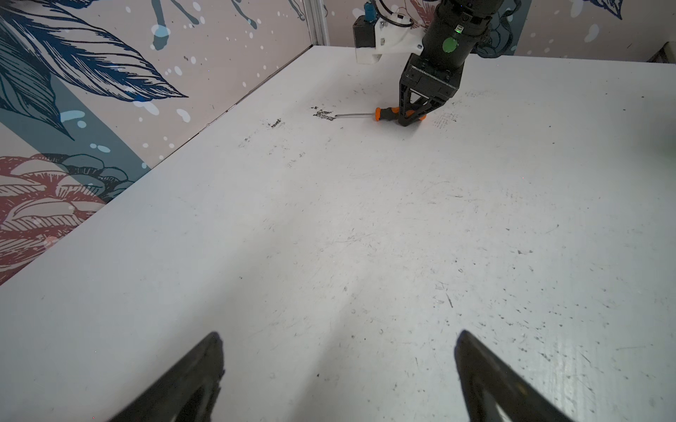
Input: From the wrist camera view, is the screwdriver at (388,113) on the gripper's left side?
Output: no
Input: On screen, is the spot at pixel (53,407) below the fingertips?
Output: Yes.
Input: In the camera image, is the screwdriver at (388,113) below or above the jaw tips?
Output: The screwdriver at (388,113) appears above the jaw tips in the camera image.
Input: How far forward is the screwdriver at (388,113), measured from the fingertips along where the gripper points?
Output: Around 0.348 meters to go.
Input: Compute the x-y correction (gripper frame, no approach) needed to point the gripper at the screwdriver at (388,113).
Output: You'd move 0.090 meters to the right and 0.041 meters up.
